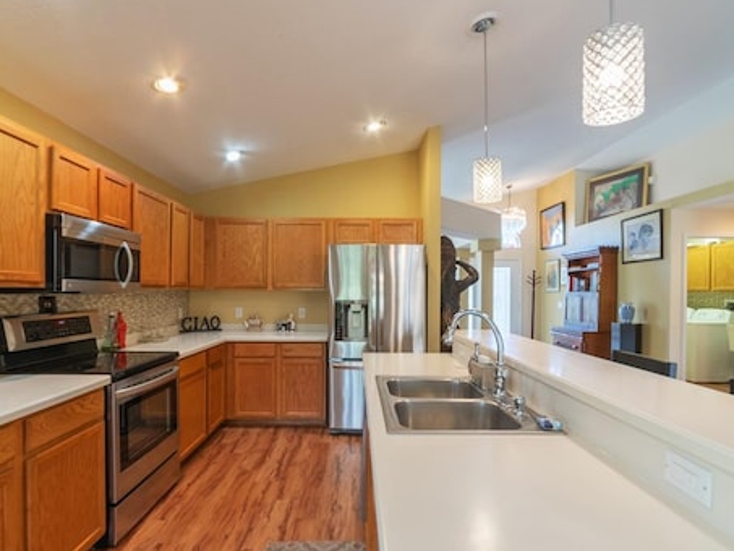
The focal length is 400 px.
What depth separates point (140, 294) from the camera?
340 centimetres

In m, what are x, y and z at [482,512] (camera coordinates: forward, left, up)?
(0.85, -0.24, -0.50)

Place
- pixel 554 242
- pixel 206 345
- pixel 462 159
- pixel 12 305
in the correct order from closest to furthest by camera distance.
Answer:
pixel 12 305 < pixel 206 345 < pixel 462 159 < pixel 554 242

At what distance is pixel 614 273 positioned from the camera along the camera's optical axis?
20.9 ft

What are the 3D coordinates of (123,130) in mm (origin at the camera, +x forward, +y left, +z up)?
(2735, 1706, 1016)

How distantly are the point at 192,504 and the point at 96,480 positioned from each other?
0.73 m

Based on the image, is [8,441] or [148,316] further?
[148,316]

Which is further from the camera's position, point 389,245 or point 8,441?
point 389,245

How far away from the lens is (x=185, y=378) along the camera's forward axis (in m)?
2.91

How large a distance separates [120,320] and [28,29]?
1.93 metres

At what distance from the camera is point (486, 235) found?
598cm

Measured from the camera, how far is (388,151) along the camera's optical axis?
4338mm

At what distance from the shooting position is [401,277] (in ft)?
12.2

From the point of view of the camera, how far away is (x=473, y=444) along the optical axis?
1.21 meters

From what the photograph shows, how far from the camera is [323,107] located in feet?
9.74

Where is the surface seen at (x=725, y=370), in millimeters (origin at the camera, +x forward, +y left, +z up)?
(5916, -5053, -1341)

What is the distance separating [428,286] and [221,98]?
7.84ft

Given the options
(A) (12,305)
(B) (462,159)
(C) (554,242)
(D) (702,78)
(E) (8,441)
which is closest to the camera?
(E) (8,441)

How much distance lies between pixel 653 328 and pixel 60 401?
21.6 ft

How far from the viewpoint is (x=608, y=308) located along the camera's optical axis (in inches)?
250

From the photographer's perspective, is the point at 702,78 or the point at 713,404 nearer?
the point at 713,404

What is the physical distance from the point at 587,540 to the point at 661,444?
36cm

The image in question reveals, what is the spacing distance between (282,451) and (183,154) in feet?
8.51
